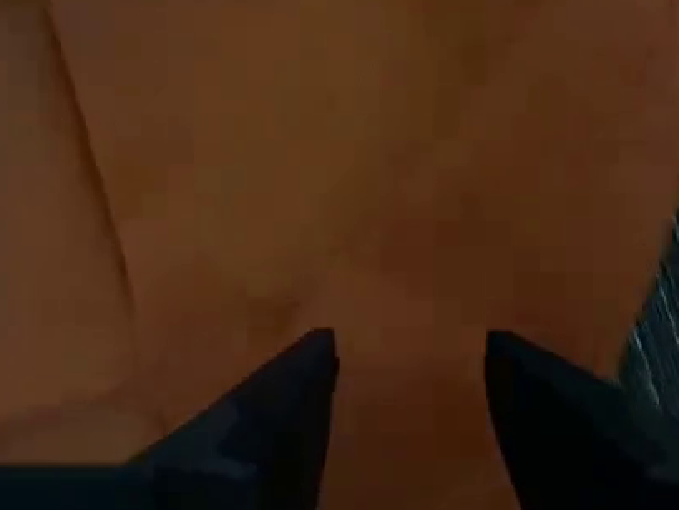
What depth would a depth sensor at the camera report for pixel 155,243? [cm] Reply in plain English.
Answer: Looking through the camera, pixel 155,243 is about 15.1 cm away.
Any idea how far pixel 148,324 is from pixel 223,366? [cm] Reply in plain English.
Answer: Straight-line distance, pixel 148,324 to pixel 223,366: 2.5 cm.
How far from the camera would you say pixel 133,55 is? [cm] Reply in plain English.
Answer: Pixel 133,55 has a depth from the camera of 15.2 cm.
